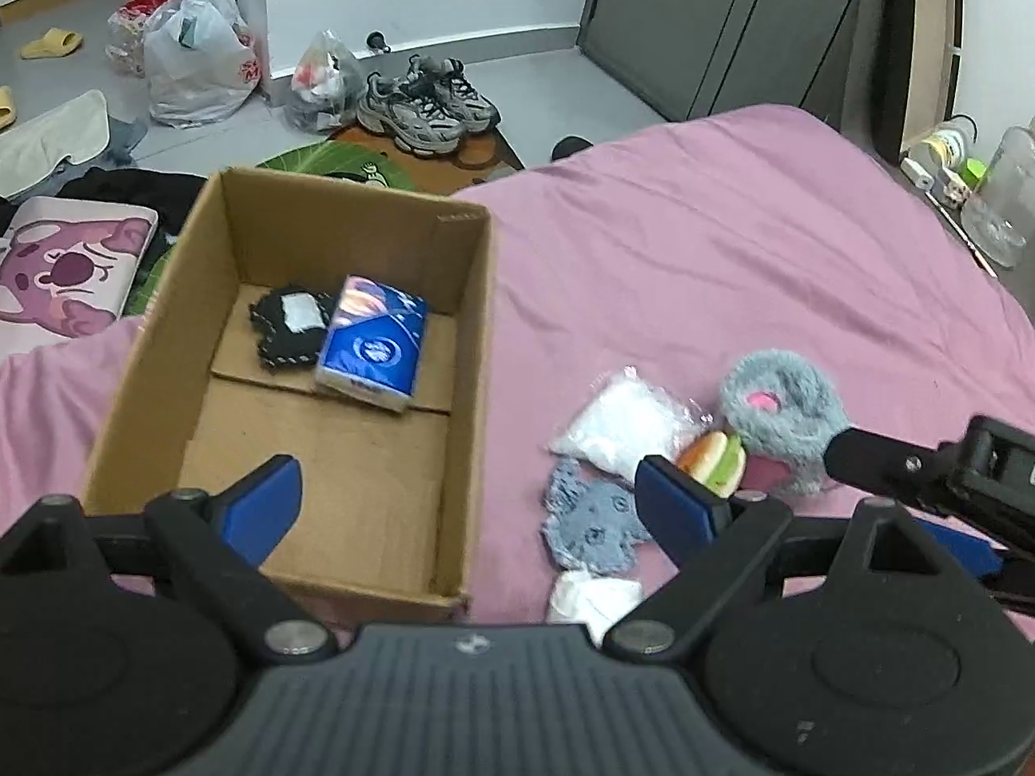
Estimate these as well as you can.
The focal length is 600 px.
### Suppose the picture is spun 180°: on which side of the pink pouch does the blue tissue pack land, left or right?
Left.

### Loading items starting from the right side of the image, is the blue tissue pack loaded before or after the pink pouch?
Before.

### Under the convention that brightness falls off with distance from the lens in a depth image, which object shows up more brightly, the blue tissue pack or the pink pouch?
The blue tissue pack.

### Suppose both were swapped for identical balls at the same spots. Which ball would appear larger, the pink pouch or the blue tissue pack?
The blue tissue pack.

